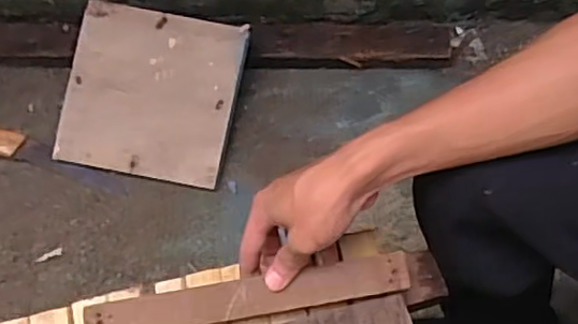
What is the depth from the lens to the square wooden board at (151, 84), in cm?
97.7
